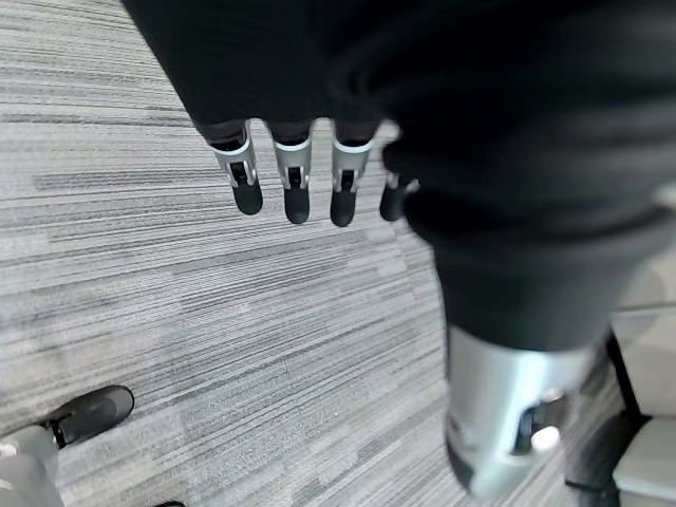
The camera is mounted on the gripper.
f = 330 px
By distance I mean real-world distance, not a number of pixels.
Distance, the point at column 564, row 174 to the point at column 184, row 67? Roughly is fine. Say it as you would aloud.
Seventy-seven millimetres
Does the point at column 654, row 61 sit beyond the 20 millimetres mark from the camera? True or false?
True
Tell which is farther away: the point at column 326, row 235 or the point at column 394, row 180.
The point at column 326, row 235
